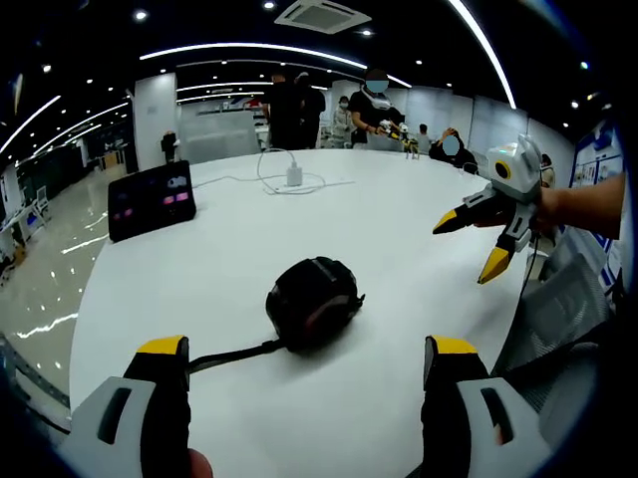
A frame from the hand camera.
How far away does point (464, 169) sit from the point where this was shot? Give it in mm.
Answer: 1308 millimeters
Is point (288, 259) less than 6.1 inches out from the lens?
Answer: no
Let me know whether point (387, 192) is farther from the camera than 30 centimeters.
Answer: yes
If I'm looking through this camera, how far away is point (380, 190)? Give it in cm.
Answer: 61.6 centimeters
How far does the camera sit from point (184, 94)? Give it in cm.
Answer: 380.2 centimeters
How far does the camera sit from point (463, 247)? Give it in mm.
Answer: 370 millimeters
